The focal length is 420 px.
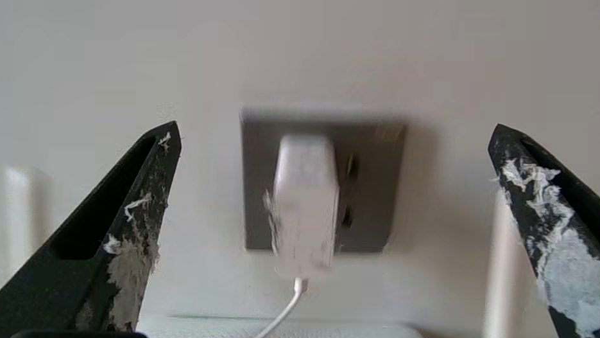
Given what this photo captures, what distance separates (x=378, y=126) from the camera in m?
0.216

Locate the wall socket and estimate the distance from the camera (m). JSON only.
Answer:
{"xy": [377, 186], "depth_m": 0.232}

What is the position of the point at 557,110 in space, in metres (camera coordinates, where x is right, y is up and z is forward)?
(0.142, 0.032, 0.227)

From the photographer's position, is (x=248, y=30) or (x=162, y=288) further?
(x=162, y=288)

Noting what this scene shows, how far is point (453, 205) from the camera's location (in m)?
0.246

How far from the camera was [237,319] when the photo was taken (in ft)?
0.967

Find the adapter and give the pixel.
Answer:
[303,205]

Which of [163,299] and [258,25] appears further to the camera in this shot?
[163,299]

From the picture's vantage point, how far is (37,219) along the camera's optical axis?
266mm

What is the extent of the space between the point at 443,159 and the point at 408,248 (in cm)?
6.3

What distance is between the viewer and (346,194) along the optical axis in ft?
0.769

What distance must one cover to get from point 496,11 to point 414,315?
0.648ft

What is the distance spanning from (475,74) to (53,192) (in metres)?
0.260

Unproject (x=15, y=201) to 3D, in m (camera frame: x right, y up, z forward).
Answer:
(-0.184, -0.021, 0.268)

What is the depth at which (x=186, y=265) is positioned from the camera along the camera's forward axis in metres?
0.271

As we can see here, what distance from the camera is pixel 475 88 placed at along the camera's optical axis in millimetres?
222

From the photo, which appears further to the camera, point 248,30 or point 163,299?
point 163,299

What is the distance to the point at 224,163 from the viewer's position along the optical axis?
0.785 feet

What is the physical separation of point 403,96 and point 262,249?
12.6cm
